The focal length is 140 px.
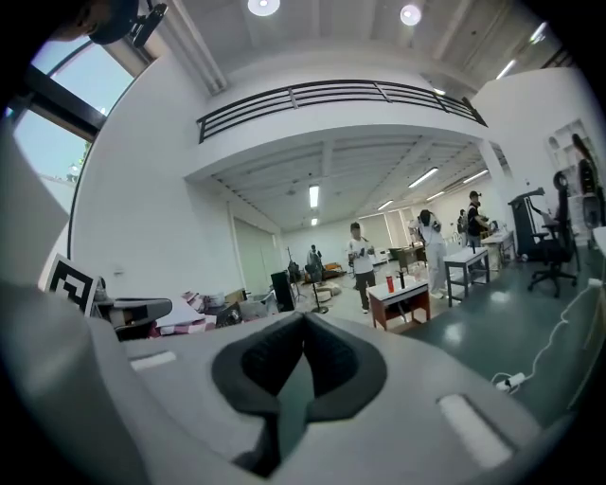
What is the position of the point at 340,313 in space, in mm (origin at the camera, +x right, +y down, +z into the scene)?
(737, 1458, 2751)

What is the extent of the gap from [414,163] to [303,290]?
5.24m

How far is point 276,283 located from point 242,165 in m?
2.77

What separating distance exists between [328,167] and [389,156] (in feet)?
4.75

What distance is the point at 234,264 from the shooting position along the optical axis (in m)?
2.39

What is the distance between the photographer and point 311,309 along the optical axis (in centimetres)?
330.6

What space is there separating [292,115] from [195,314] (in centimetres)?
211.4

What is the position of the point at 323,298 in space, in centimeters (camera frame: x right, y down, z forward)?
(48.8, 148.0, 361.9)

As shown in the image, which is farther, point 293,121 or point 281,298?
point 281,298

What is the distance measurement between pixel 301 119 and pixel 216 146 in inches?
43.43

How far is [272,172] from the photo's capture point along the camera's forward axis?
2365 millimetres

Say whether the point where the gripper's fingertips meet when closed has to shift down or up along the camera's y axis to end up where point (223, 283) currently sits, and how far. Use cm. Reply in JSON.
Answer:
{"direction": "down", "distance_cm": 56.7}

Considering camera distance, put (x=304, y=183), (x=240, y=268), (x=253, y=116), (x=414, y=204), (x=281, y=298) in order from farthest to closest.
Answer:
(x=414, y=204) → (x=281, y=298) → (x=304, y=183) → (x=240, y=268) → (x=253, y=116)

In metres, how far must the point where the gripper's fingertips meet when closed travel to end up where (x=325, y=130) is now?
1.85

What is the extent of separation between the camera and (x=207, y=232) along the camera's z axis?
6.019 ft

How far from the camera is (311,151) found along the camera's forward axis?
6.582 ft

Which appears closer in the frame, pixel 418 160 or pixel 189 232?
pixel 189 232

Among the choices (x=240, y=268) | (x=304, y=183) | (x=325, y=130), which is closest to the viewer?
(x=325, y=130)

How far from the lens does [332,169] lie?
266.5 centimetres

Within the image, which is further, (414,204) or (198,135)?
(414,204)

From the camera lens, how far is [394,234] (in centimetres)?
502.4

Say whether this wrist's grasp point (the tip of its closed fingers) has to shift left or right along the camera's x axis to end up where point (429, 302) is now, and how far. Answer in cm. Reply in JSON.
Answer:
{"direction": "right", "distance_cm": 134.4}

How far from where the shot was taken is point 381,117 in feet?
4.34

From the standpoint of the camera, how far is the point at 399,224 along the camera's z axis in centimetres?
501.3

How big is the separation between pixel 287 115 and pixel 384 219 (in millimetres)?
5121

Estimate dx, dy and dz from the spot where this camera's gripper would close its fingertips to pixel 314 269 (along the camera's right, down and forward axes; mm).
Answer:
(226, 533, 3009)

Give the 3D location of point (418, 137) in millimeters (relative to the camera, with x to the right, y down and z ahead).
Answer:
(2049, -1909, 1825)
